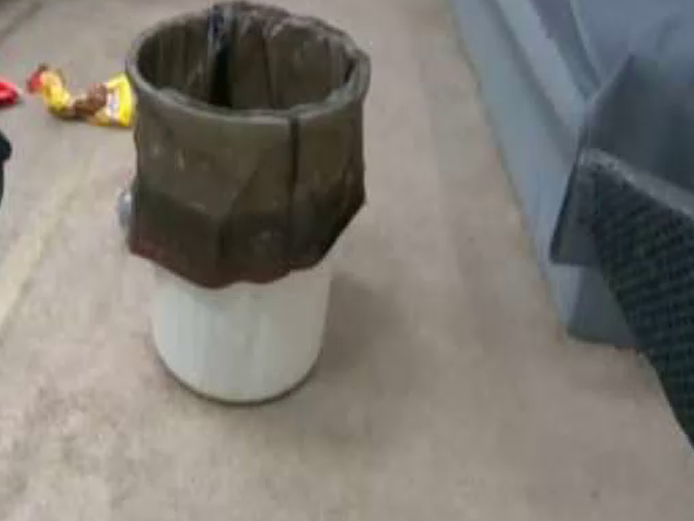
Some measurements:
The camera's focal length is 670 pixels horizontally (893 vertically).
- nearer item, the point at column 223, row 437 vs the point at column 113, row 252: The point at column 223, row 437.
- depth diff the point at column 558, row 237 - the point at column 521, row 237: -274 mm.
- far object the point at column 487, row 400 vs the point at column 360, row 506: The point at column 487, row 400.
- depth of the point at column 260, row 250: 603 mm.
